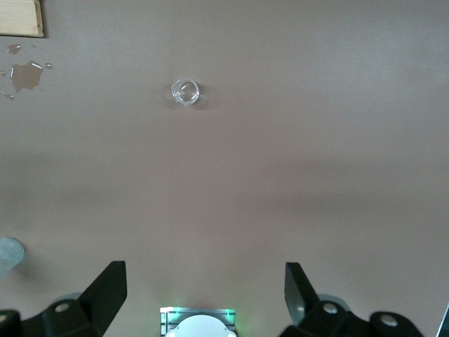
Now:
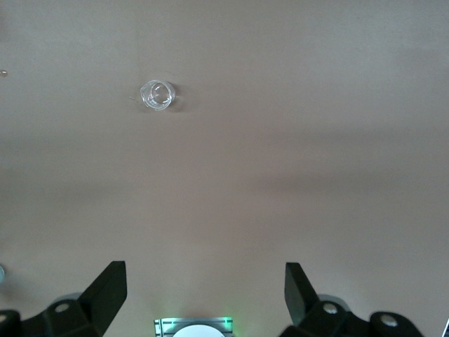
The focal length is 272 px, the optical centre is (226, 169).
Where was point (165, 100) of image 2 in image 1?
[189, 98]
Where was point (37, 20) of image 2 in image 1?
[84, 21]
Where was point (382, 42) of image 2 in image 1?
[385, 58]
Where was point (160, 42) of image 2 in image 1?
[190, 47]
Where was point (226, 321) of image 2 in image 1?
[229, 313]
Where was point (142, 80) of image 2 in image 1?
[170, 79]
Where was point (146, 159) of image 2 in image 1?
[167, 150]
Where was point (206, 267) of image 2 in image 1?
[214, 258]
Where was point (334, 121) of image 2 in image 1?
[340, 126]
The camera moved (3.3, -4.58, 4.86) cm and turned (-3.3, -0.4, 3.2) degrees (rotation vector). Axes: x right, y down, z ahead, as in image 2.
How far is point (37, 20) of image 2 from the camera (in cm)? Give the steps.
In image 1: (84, 21)
Lens distortion: small
With the camera's turn undone = (84, 21) rotated by (3.3, 0.4, -3.2) degrees = (73, 9)
Disparity in x = 73 - 37 = 36 px
Pixels from centre = 73 - 226 = -153 px
Depth = (focal length * move right - pixels from centre * move ahead) / disparity = (272 * 3.3 - (-153) * 4.86) / 36 = (897.6 - (-743.58)) / 36 = 1641.18 / 36 = 45.6 cm
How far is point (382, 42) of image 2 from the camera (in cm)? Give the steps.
In image 1: (385, 58)
Lens distortion: small
With the camera's turn undone = (385, 58) rotated by (3.3, 0.4, -3.2) degrees = (385, 30)
Disparity in y = 30 - 42 = -12 px
Pixels from centre = 30 - 169 = -139 px
Depth = (focal length * move down - pixels from centre * move ahead) / disparity = (272 * (-4.58) - (-139) * 4.86) / (-12) = (-1245.76 - (-675.54)) / (-12) = -570.22 / (-12) = 47.5 cm
